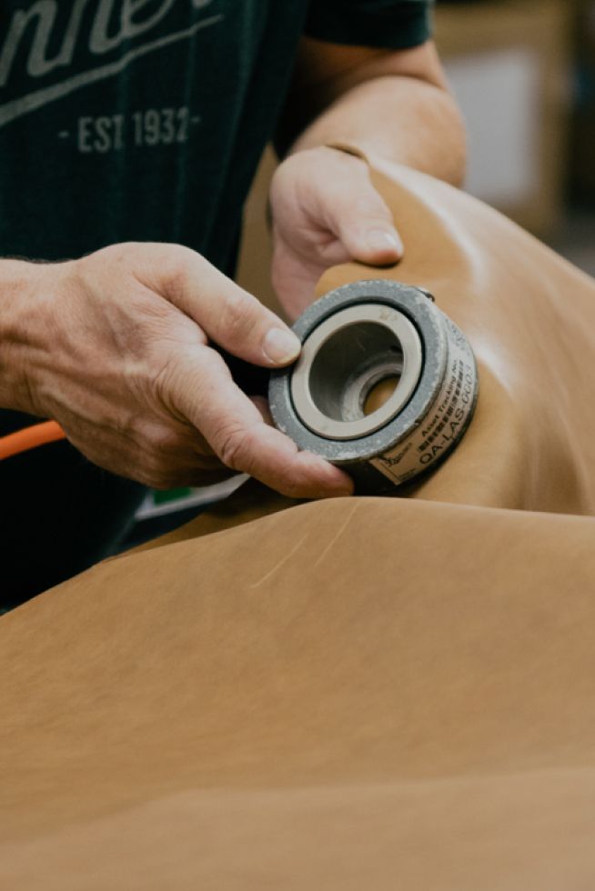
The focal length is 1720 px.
The physical width of the cylindrical metal tool located at (x=378, y=384) comes out to 8.2 cm.
Measured point to point, the cylindrical metal tool located at (x=378, y=384) and the warning label on tool located at (x=438, y=415) are 5.2 cm apart.
Seen from the camera, the cylindrical metal tool located at (x=378, y=384) lies at a depth of 72.2 cm.
